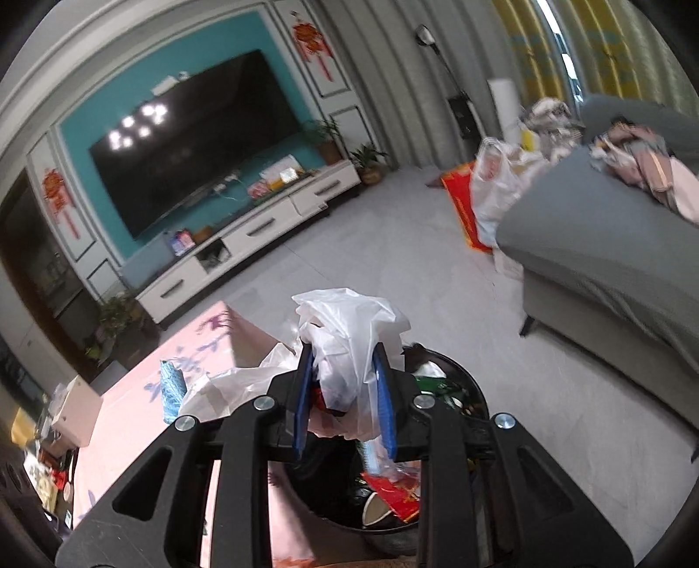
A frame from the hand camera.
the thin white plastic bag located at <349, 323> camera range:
11.0 cm.
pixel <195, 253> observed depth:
174.7 cm.
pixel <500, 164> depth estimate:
65.0 cm.
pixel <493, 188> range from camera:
67.8 cm.
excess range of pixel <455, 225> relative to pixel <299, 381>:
121.1 cm.
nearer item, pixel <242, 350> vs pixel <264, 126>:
Pixel <242, 350>.
